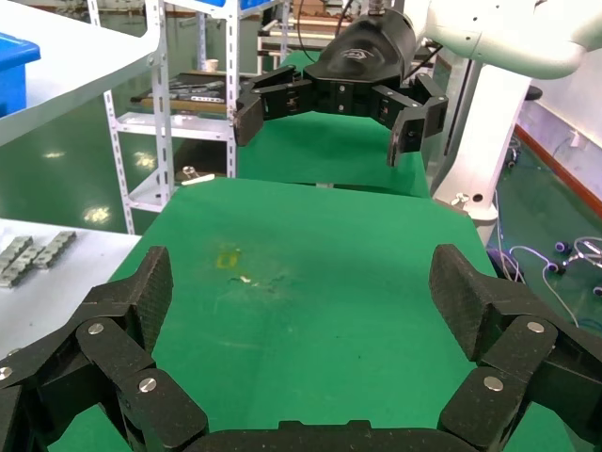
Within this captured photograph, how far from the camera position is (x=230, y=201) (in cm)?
78.3

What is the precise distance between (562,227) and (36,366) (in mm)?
2940

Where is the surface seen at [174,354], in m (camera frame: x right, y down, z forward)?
(-0.151, 0.153, 0.474)

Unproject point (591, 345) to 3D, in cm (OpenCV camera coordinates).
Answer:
(7.0, 2.9, 10.4)

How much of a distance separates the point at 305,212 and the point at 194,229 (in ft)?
0.69

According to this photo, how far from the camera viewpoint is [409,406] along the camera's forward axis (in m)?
0.46

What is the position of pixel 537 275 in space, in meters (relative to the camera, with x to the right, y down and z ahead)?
(1.181, 0.249, 2.132)

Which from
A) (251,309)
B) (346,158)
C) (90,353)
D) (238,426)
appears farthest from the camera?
(346,158)

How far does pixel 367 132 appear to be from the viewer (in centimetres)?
129.3

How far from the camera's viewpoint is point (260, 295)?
576 millimetres

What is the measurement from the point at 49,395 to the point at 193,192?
72.9 centimetres

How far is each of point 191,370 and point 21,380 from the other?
401 mm

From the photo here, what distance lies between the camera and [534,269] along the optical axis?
2170 mm

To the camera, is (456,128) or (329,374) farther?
(456,128)

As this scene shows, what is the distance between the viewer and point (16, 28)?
0.53 metres

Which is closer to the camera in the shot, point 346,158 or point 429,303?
point 429,303

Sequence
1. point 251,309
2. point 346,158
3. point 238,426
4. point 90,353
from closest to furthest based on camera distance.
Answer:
point 90,353, point 238,426, point 251,309, point 346,158

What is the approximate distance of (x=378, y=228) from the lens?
0.75 metres

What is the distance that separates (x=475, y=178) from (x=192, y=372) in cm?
160.3

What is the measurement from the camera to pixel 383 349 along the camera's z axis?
1.703 ft

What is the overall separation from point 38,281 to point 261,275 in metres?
0.42

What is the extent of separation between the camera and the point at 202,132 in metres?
1.35

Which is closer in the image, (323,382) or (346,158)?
(323,382)
